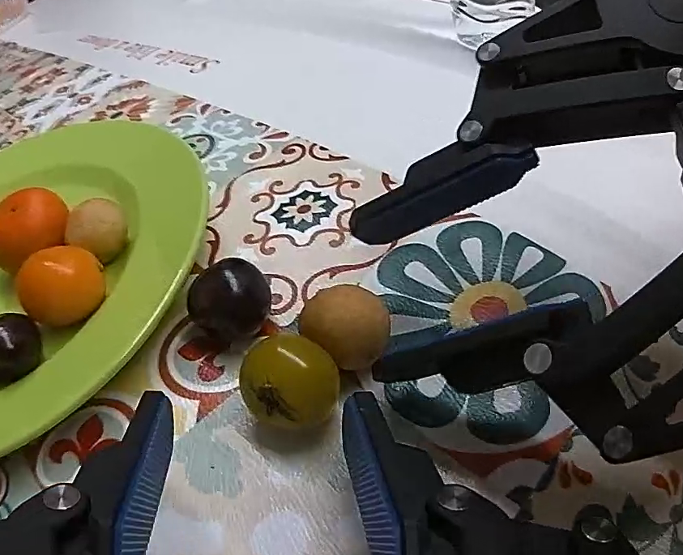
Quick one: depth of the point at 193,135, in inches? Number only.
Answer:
11
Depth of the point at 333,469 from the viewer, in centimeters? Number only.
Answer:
14
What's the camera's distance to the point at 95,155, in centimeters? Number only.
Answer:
24
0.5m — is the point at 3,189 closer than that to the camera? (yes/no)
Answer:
Yes
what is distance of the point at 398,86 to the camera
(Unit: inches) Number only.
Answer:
12
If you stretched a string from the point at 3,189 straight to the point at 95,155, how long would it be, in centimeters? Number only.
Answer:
7
